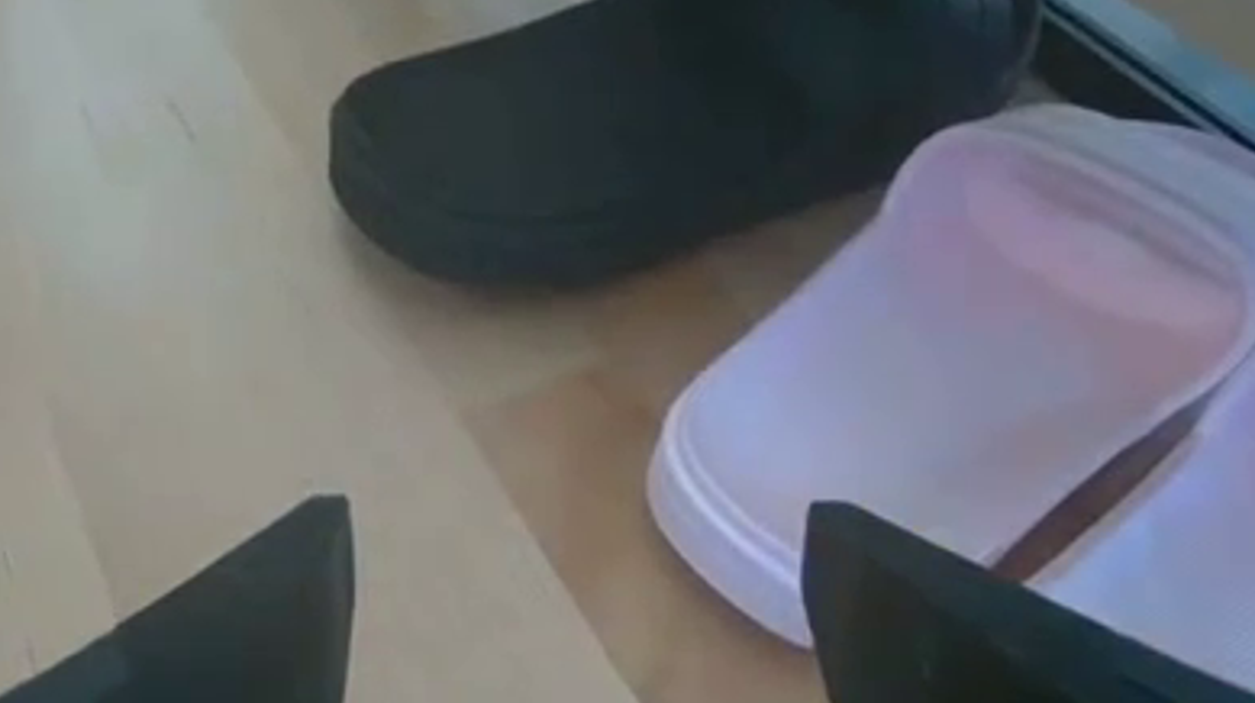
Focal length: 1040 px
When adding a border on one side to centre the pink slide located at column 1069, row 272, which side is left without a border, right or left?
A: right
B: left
B
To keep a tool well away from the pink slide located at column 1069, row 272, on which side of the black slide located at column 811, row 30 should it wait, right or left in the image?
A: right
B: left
B
